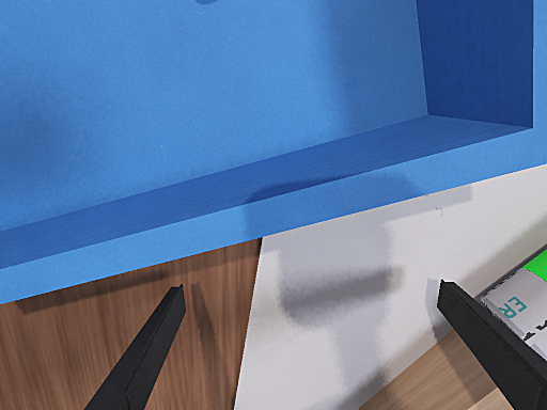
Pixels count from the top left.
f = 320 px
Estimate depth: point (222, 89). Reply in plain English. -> The camera sees point (222, 89) at a depth of 0.091 m.
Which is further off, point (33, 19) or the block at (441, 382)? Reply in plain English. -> Of the pair point (33, 19) and the block at (441, 382), the one farther out is the block at (441, 382).
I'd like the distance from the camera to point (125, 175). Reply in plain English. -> Looking through the camera, point (125, 175) is about 0.099 m away.
